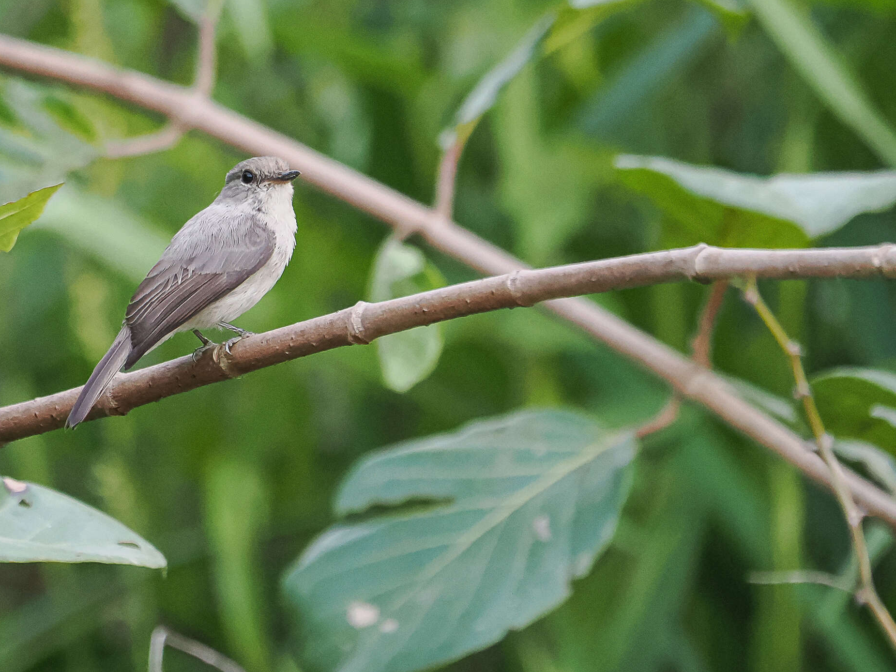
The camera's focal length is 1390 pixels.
Query: the bird perched on branch, width
In m, please. Number only.
Result: 0.043
Query: Where along the depth axis is the bird perched on branch, counting from the camera, in m? Number only.
Result: 0.480
Query: Let me know the length of the bird perched on branch. In m, please. Number only.
Result: 0.120
